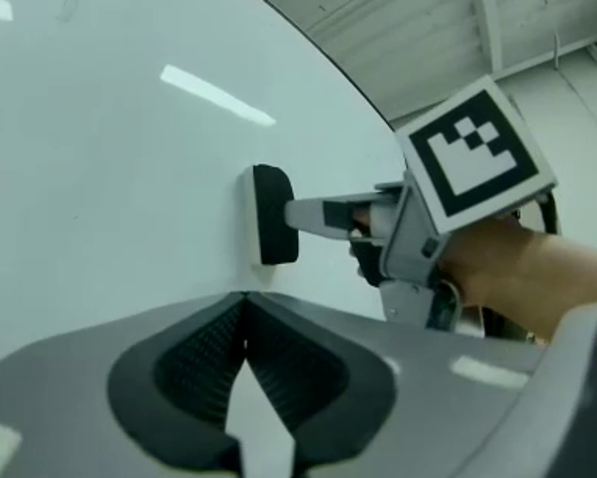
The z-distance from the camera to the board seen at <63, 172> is 4.4 in.
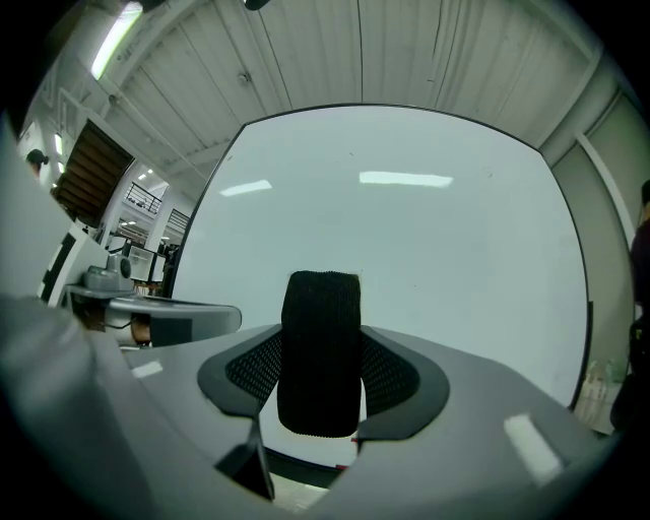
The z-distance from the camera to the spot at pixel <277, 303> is 9.1 in.
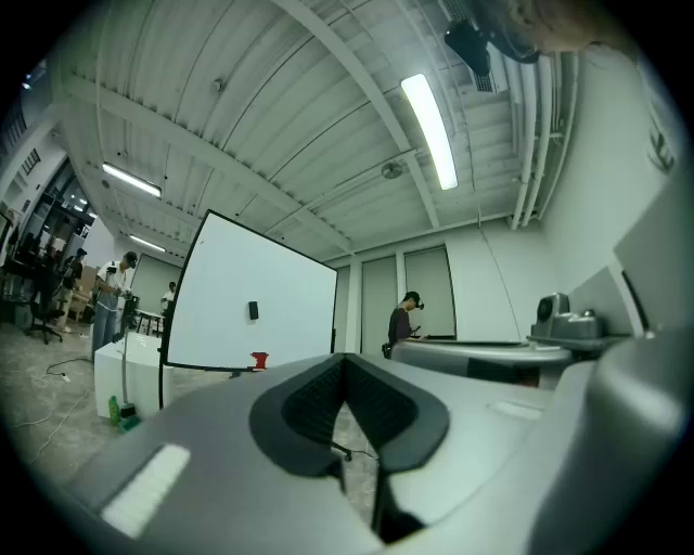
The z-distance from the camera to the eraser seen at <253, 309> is 31.1 in.
